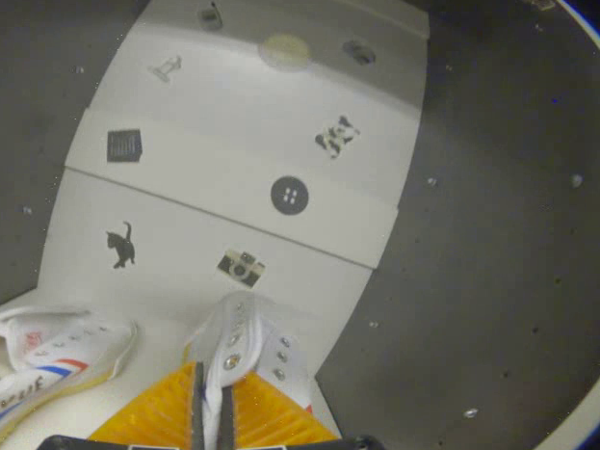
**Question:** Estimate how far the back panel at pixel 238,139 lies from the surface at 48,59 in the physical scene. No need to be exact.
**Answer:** 19 cm.

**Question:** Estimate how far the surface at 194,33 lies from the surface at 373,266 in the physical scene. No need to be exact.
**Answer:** 34 cm.

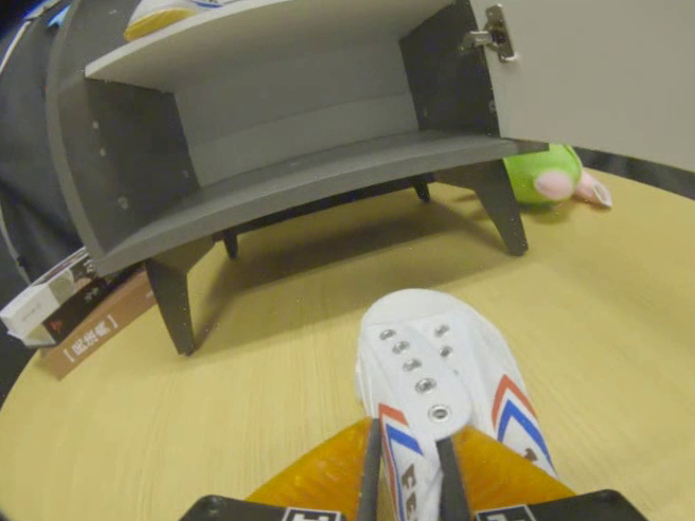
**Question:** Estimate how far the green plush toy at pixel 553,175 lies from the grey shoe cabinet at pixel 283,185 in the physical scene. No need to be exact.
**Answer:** 32 cm.

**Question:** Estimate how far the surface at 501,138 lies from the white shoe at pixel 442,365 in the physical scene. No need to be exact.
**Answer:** 21 cm.

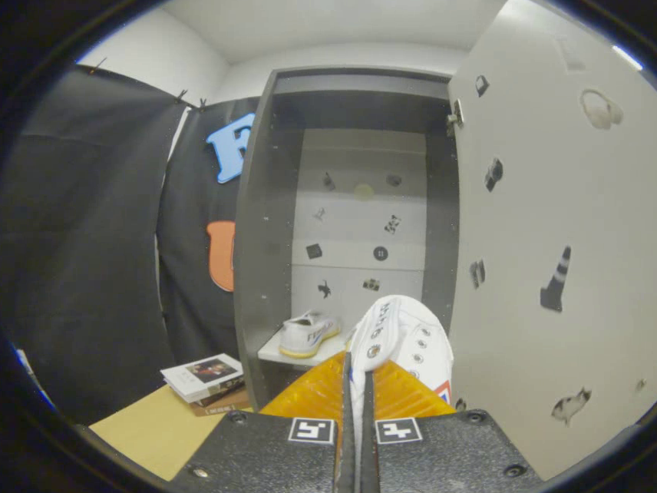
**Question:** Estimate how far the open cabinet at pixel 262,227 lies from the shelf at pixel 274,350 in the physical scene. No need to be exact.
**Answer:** 26 cm.

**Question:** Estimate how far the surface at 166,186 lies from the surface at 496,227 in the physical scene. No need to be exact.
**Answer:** 120 cm.

